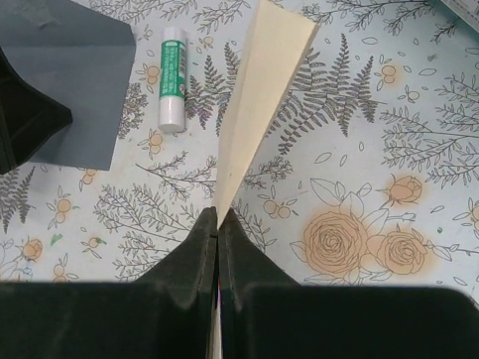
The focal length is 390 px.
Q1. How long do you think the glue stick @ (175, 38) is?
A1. ~8.3 cm.

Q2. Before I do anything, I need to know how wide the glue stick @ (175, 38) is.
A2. ~1.9 cm.

